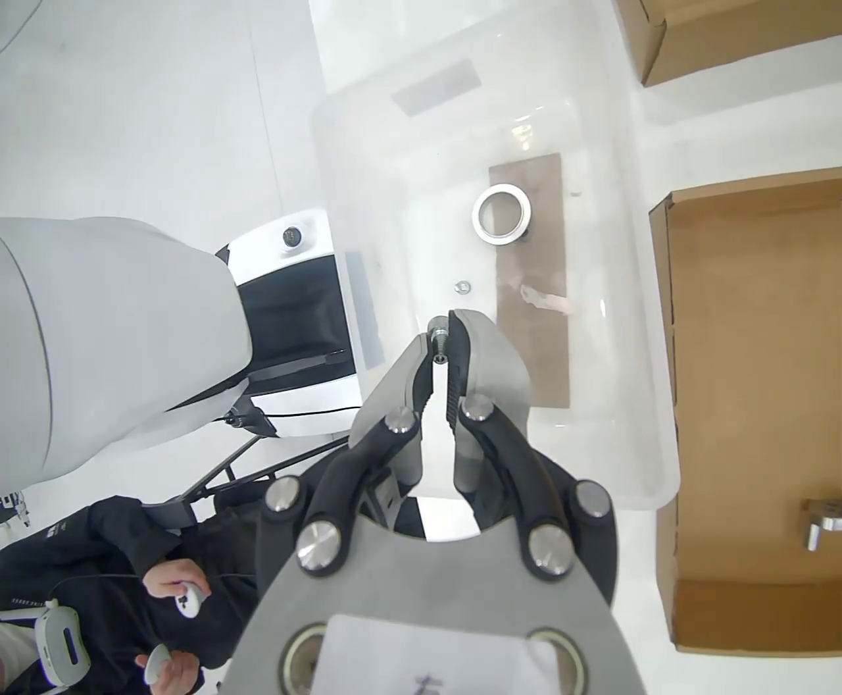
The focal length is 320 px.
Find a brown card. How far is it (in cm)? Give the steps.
Position in the image: (537, 354)
Endpoints: (496, 284), (565, 280)
Apparent span = sqrt((565 - 496)^2 + (284 - 280)^2) = 69 px
Real span: about 5.7 cm
Distance = focal length * real span / apparent span = 320 * 5.7 / 69 = 26.4 cm
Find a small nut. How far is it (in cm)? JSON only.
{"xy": [461, 286], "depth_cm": 29.4}
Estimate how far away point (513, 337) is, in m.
0.29
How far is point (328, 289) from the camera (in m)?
0.81
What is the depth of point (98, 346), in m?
0.23
